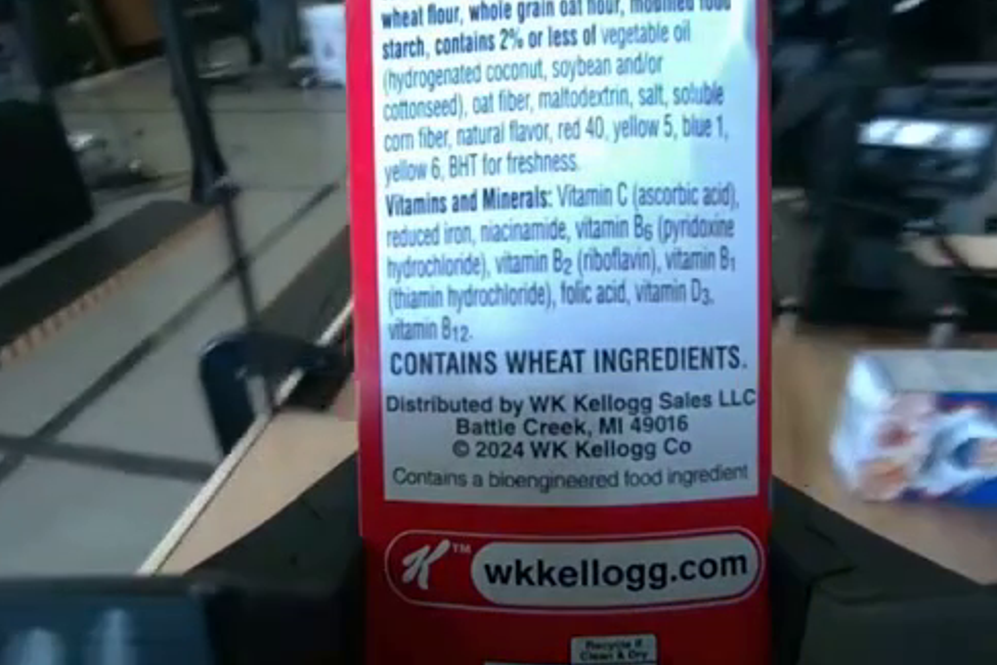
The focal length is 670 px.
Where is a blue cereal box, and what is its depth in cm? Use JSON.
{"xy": [975, 426], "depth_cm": 31.7}
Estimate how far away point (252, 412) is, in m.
0.462
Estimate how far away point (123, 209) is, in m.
3.337
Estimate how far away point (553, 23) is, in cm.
6.6
